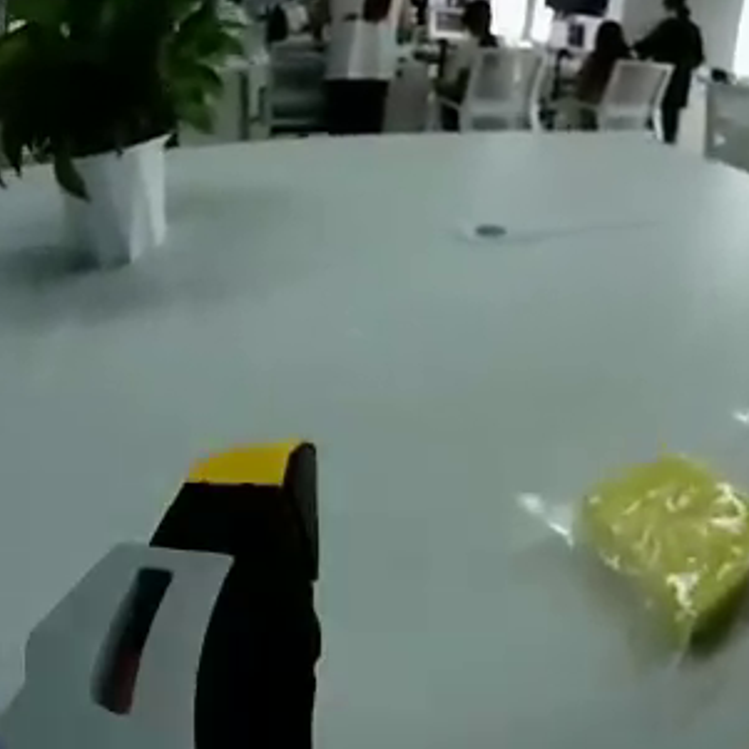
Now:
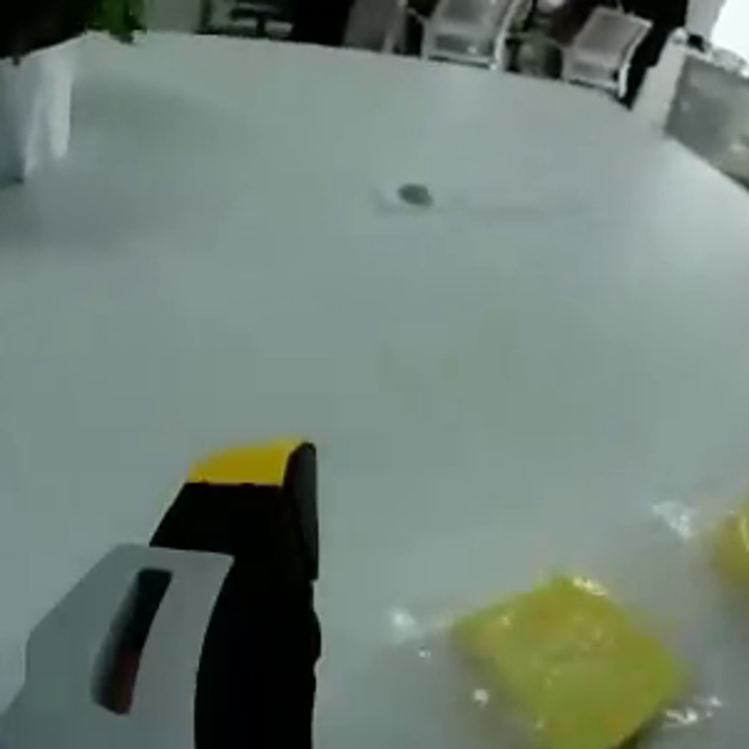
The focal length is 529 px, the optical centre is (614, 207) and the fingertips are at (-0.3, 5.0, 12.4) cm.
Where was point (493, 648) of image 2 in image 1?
[617, 510]
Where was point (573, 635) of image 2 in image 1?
[685, 499]
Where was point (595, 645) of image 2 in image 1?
[705, 506]
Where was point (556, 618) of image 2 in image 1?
[668, 485]
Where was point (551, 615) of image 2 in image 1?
[664, 483]
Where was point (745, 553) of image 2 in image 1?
out of view
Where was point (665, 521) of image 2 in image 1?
out of view
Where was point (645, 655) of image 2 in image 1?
[745, 508]
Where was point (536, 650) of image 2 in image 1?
[654, 512]
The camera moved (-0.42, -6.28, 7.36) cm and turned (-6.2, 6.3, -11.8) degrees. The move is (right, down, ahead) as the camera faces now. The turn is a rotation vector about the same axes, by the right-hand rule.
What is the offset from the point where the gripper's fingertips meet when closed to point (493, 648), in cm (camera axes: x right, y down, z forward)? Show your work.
In image 1: (617, 510)
Lens distortion: too large to triangulate
Estimated depth ≈ 15.5 cm
Right of the camera ≈ -4.9 cm
Down from the camera ≈ 18.0 cm
From the fingertips = (right, down, depth) − fingertips = (-4.9, 18.0, 15.5) − (-0.3, 5.0, 12.4) = (-4.6, 13.0, 3.1) cm
Is that point where the fingertips would close? no
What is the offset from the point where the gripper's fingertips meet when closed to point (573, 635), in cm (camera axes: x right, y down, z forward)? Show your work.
In image 1: (685, 499)
Lens distortion: too large to triangulate
Estimated depth ≈ 17.1 cm
Right of the camera ≈ -1.7 cm
Down from the camera ≈ 18.4 cm
From the fingertips = (right, down, depth) − fingertips = (-1.7, 18.4, 17.1) − (-0.3, 5.0, 12.4) = (-1.4, 13.4, 4.7) cm
Is that point where the fingertips would close? no
